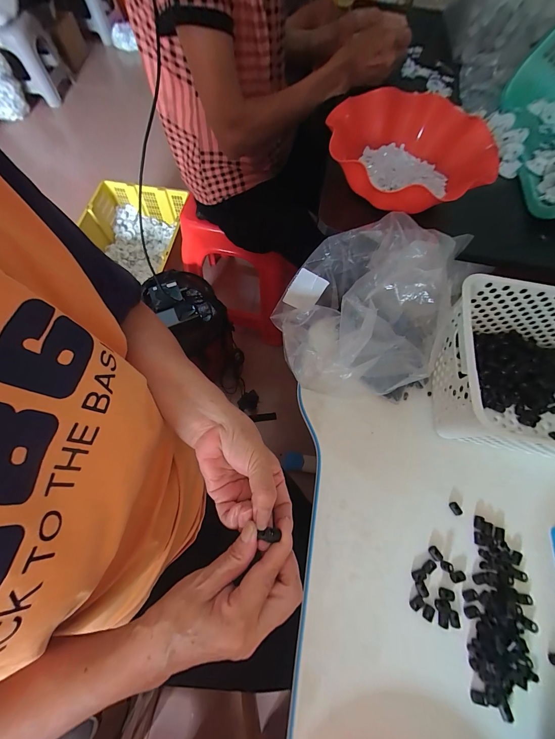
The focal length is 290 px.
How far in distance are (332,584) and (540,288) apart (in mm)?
460

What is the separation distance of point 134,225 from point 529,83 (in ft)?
4.34

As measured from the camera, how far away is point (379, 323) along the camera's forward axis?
0.35m

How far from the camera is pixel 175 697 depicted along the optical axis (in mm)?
768

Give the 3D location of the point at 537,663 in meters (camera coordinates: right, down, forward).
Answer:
(0.282, 0.320, 0.316)

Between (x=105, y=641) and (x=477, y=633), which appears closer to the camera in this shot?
(x=105, y=641)

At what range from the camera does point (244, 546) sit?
230mm

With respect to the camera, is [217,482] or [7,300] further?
[217,482]

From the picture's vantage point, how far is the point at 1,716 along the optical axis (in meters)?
0.22

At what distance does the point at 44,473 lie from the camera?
0.19 meters

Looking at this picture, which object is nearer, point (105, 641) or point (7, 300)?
point (7, 300)

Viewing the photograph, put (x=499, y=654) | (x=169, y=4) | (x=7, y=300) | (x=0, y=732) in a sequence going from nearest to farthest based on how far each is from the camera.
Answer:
(x=7, y=300), (x=0, y=732), (x=499, y=654), (x=169, y=4)

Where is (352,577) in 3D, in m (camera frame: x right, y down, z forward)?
(0.087, 0.242, 0.338)

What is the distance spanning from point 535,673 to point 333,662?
0.22 m

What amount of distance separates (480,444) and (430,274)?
0.880 feet

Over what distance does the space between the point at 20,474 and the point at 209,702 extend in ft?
3.36

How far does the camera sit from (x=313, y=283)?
1.457 feet

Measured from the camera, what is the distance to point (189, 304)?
77.6cm

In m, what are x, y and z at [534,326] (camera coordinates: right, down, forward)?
(0.396, -0.067, 0.448)

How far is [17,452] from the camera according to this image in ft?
0.57

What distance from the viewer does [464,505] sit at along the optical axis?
373 mm

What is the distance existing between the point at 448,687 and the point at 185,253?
1002 millimetres

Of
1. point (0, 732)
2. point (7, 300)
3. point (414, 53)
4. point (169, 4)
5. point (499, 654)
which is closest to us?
point (7, 300)
